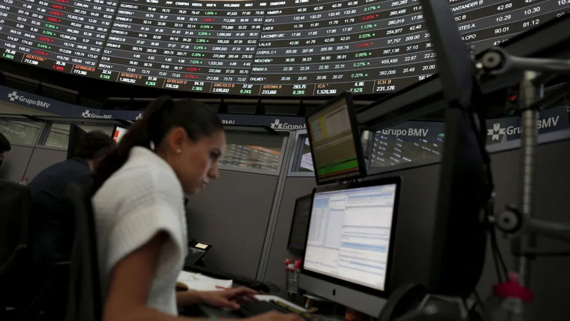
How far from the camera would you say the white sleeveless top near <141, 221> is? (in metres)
1.32

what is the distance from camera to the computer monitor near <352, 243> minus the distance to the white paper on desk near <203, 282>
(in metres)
-0.42

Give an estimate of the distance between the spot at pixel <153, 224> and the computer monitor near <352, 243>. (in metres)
0.87

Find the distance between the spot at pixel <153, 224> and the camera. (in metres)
1.31

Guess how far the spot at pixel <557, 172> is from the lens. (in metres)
1.55

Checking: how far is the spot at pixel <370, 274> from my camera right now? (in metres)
1.76

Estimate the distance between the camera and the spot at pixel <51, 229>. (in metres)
2.76

